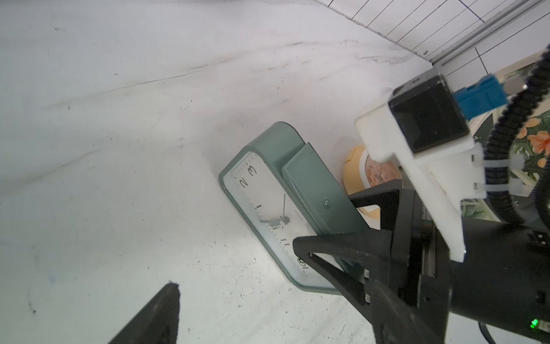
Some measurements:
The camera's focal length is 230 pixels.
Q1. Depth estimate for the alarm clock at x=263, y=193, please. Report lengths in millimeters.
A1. About 215 mm.

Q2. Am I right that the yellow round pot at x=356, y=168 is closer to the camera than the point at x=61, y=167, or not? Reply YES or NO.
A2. NO.

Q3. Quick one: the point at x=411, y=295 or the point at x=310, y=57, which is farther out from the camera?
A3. The point at x=310, y=57.

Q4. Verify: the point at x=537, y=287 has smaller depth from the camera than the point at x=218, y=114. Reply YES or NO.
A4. YES.

